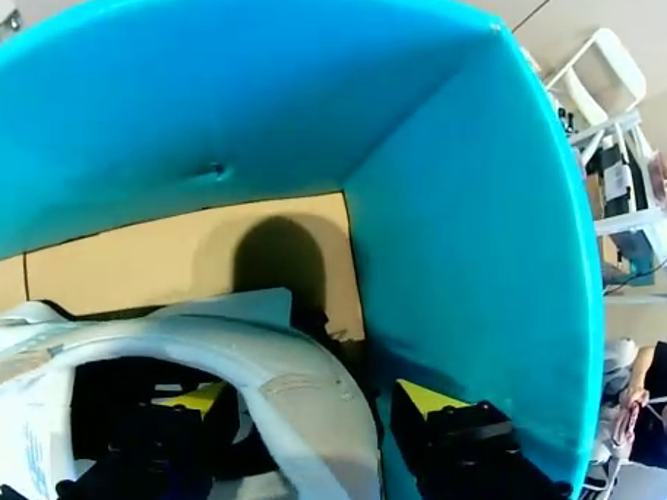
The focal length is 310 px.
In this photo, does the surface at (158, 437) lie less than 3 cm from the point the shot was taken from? no
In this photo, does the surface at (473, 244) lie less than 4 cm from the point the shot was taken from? no
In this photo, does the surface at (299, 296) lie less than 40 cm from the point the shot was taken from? yes
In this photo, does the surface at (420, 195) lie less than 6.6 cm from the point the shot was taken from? no
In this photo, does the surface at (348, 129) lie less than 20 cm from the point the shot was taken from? yes
